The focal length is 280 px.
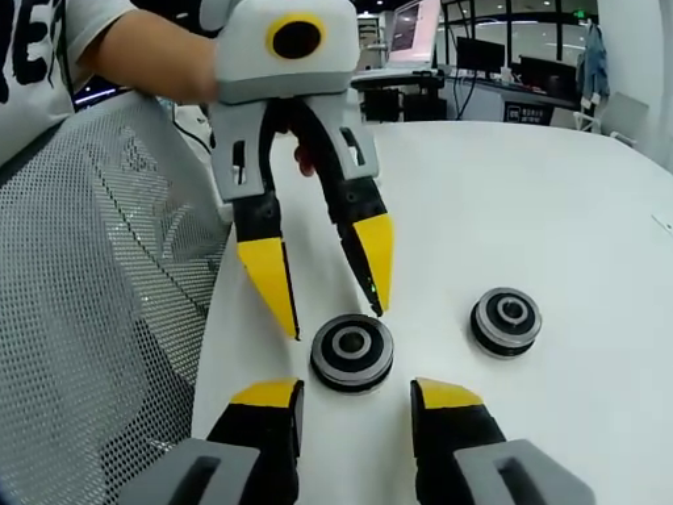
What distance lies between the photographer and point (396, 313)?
17.0 centimetres

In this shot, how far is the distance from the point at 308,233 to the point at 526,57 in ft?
10.438

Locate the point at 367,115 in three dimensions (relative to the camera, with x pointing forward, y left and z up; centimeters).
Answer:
(299.6, -35.3, 162.2)

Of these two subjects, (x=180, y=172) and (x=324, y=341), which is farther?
(x=180, y=172)

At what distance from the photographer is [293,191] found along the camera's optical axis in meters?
0.329

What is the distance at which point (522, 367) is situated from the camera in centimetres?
12.3

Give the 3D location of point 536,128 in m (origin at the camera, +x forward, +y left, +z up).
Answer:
(0.536, -0.521, 0.327)

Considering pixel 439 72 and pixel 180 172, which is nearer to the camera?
pixel 180 172

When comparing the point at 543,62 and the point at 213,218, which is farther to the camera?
the point at 543,62

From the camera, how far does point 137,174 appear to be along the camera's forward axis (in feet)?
0.653

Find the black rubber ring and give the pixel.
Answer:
[322,360]

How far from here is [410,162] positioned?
1.203ft

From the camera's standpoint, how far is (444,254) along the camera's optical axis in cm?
20.8

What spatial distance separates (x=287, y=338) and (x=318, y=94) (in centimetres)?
14.7

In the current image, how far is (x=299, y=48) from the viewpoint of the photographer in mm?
103

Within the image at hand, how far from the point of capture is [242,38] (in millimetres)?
92

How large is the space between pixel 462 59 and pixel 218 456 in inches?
101.92

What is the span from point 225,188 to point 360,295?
4.33 inches
